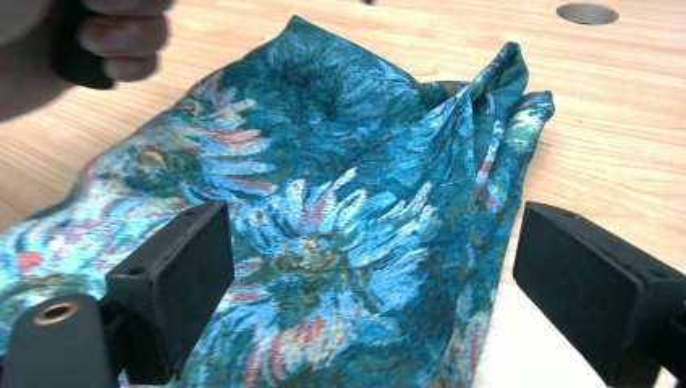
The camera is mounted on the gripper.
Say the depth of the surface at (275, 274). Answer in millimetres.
144 mm.
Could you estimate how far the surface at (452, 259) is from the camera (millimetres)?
133 mm from the camera.
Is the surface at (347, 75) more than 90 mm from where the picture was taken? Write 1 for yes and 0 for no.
1
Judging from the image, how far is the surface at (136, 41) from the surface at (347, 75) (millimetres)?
About 107 mm, straight-line.
